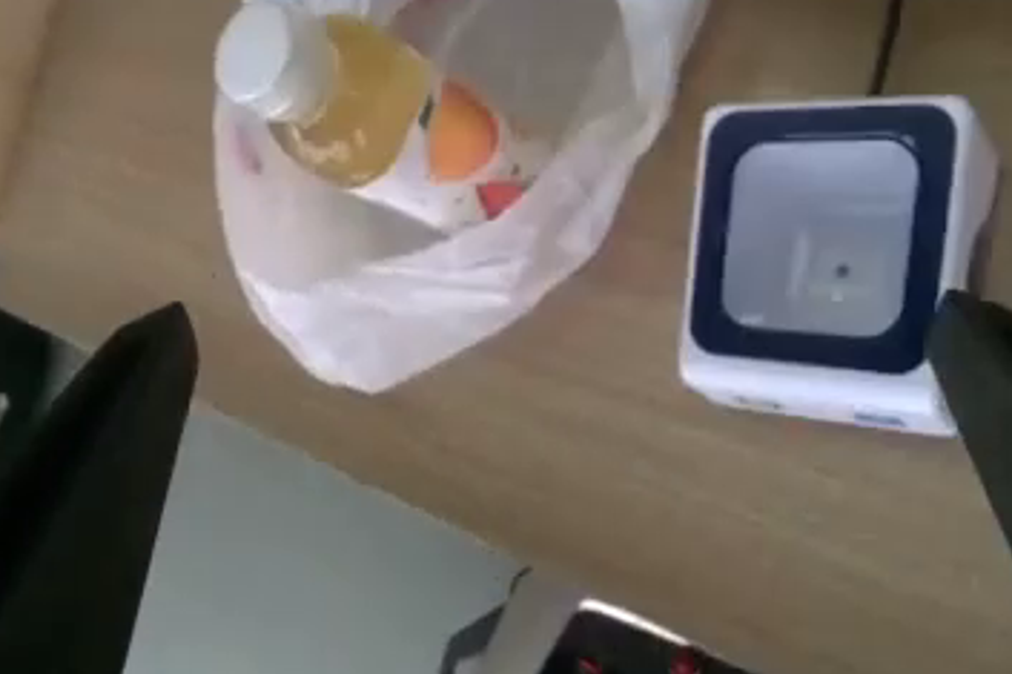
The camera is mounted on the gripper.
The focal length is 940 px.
width of the white lid located at (273, 53) in scene	4cm
camera range to the white lid located at (273, 53)	33cm
